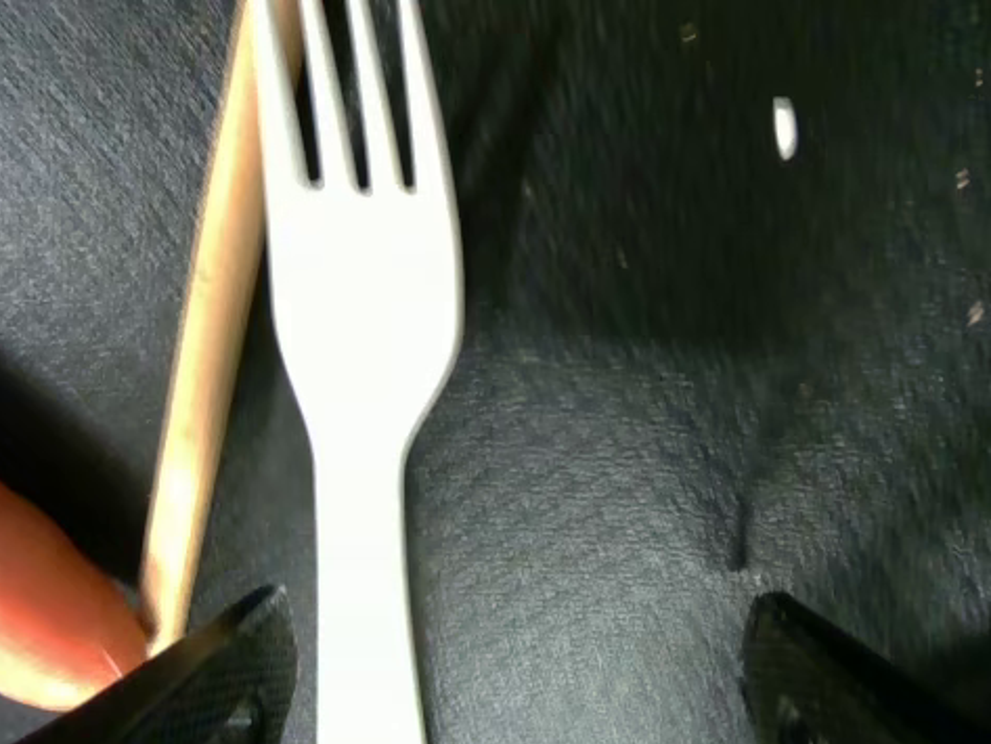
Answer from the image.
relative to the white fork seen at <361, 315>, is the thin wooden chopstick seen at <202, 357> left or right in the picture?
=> Left.
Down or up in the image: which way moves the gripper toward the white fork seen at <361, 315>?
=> Up.
